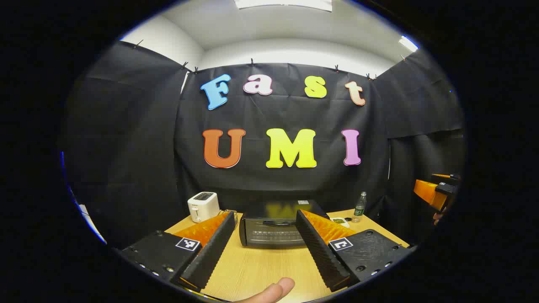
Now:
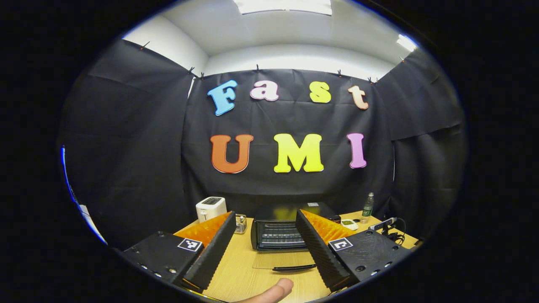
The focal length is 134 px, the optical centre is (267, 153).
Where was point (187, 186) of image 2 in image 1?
[180, 181]
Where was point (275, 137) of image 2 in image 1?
[268, 132]
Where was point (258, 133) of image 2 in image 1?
[251, 128]
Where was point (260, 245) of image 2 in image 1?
[251, 242]
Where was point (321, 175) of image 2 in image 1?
[313, 171]
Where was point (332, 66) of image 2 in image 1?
[329, 61]
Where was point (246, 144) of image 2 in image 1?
[238, 139]
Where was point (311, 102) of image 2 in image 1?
[306, 97]
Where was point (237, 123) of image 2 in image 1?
[229, 117]
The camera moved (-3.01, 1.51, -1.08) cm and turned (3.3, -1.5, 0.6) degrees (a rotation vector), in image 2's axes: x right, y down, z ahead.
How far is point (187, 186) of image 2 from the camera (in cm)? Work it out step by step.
In image 1: (180, 181)
Lens distortion: too large to triangulate
Depth by eye ≈ 87.3 cm
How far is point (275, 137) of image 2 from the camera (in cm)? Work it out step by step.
In image 1: (268, 132)
Lens distortion: small
Without the rotation = (268, 132) rotated by (-3.3, 1.5, -0.6) degrees = (271, 140)
Disparity in x = 271 - 275 = -4 px, too small to triangulate
Depth by eye ≈ 92.6 cm
